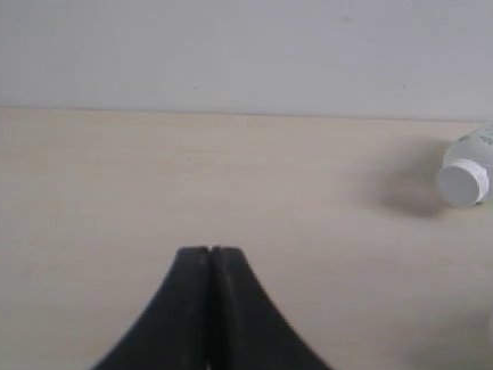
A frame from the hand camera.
The width of the white cap at (463, 183) is 4.2 centimetres.
